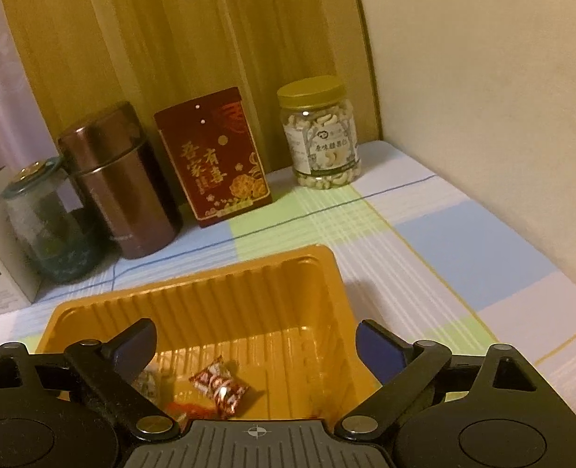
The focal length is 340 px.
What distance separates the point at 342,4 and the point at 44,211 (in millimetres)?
508

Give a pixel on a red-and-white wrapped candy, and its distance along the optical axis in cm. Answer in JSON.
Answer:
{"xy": [218, 384], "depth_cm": 24.4}

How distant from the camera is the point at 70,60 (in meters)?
0.369

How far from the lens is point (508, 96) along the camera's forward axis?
0.901 ft

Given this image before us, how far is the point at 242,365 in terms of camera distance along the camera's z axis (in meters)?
0.275

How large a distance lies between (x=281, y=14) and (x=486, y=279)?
1.388 ft

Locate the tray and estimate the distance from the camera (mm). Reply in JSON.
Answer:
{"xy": [192, 281], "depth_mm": 276}

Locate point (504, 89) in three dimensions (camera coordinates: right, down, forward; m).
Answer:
(0.216, -0.142, 0.276)

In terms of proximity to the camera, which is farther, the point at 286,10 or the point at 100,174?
the point at 286,10

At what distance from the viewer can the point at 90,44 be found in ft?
1.206

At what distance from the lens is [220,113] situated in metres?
0.390

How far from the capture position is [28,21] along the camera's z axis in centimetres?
31.4

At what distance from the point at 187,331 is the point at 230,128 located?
241 millimetres

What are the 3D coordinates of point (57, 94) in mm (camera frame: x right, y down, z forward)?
(-317, -200, 385)

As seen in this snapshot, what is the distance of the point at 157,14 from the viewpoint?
37.9cm

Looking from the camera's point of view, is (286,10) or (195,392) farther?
(286,10)

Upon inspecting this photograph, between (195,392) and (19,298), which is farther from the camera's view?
(19,298)

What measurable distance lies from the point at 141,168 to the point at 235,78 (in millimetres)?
185

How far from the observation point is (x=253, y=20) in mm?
421
